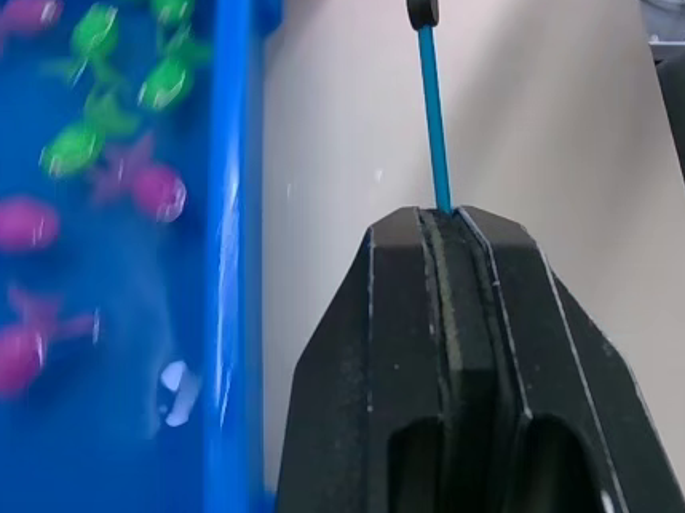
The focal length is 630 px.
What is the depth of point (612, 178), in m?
0.273
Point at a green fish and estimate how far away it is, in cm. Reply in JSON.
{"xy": [77, 147], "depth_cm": 23.5}
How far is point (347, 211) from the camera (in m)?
0.254
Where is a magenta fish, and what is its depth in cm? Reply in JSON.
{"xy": [19, 224], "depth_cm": 22.3}
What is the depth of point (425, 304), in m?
0.066
